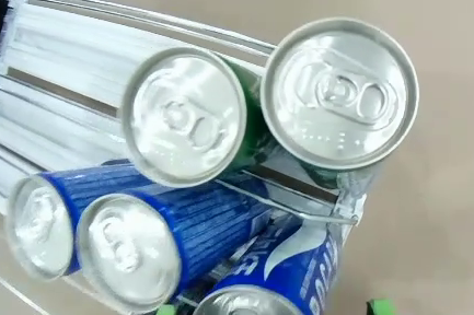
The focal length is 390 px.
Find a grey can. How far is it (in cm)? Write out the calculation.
Location: (338, 86)
Opposite edges: (280, 44), (399, 143)
Span in the image = sqrt((399 - 280)^2 + (143 - 44)^2) = 155 px
True span ≈ 5.1 cm
Distance from the camera = focal length * true span / span in the image = 390 * 5.1 / 155 = 12.8 cm
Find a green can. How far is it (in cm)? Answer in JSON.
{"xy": [191, 116], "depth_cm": 13.9}
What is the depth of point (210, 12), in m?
0.270
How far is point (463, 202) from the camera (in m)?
0.259
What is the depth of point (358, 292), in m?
0.286
